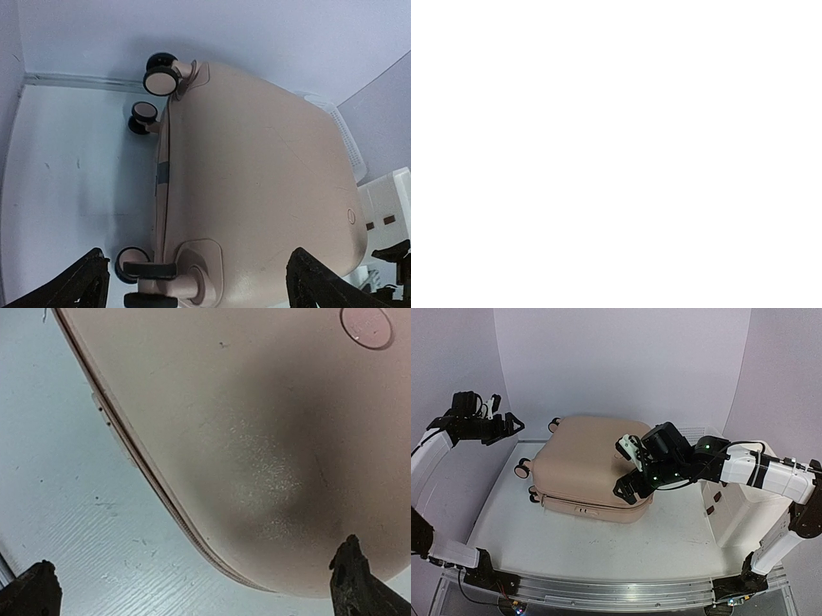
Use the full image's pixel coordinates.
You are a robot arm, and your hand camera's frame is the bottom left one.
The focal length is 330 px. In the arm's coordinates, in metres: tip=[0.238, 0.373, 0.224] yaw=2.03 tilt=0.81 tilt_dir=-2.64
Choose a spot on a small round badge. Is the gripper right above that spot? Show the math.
Small round badge: pixel (366, 323)
Spot straight below the gripper: (203, 552)
Error right in the picture ≈ 0.079 m
Error up in the picture ≈ 0.099 m
Picture right, in the arm's axes = (cos(yaw), sin(yaw)) = (cos(2.03), sin(2.03)) = (-0.443, 0.896)
Picture up, in the arm's axes = (-sin(yaw), cos(yaw)) = (-0.896, -0.443)
Move = error right × picture right + error up × picture up = 0.079 × (-0.443, 0.896) + 0.099 × (-0.896, -0.443) = (-0.124, 0.027) m
Goal = tip + move = (0.238, 0.373) + (-0.124, 0.027) = (0.114, 0.400) m
Distance to move = √((-0.124)² + 0.027²) = 0.127 m
Lined up (within 0.02 m)? 0.127 ≥ 0.02, so no
